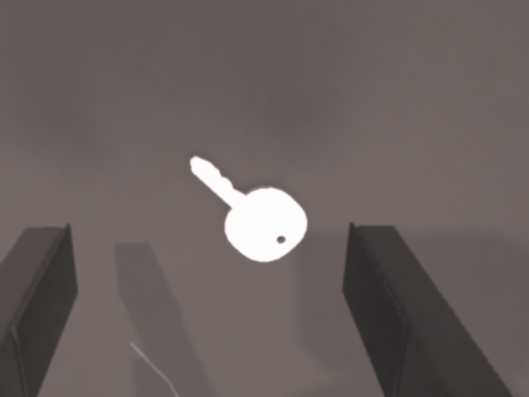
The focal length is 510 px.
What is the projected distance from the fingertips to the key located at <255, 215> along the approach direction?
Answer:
About 4.8 cm.
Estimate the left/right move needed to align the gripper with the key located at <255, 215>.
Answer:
Estimate: 1.6 cm to the right.
